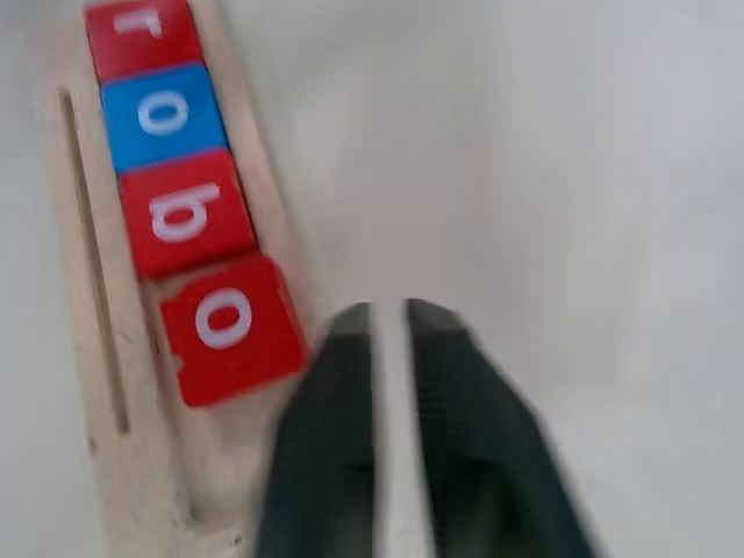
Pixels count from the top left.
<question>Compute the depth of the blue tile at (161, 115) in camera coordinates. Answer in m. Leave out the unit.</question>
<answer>0.14</answer>
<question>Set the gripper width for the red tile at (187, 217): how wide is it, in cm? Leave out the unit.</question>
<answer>3</answer>
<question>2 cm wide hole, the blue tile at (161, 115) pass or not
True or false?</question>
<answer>False</answer>
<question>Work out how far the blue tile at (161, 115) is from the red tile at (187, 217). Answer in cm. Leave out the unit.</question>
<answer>4</answer>
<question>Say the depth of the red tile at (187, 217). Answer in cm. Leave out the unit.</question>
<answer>13</answer>
